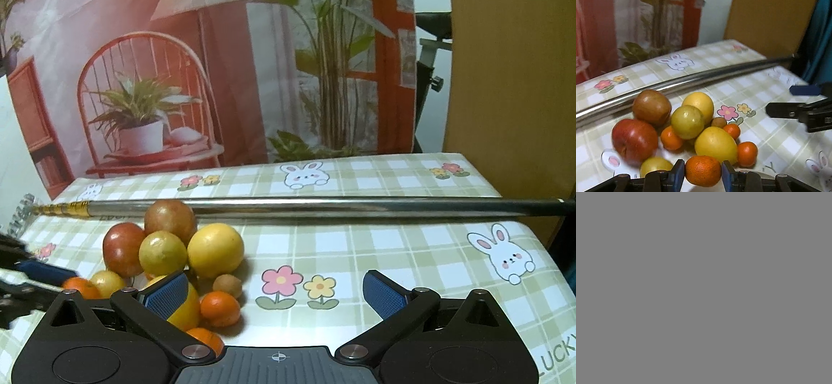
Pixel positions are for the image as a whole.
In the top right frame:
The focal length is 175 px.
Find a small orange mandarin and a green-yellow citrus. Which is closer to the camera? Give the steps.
Small orange mandarin: pixel (703, 171), depth ≈ 14.3 cm
Green-yellow citrus: pixel (688, 122), depth ≈ 22.6 cm
Comparison: 14.3 < 22.6
Answer: small orange mandarin
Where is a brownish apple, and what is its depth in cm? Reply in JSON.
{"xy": [652, 107], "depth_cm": 24.6}
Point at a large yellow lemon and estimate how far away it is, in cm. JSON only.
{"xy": [716, 144], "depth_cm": 22.3}
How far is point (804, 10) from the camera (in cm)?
48.0
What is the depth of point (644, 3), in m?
0.476
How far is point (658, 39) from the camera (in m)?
0.619
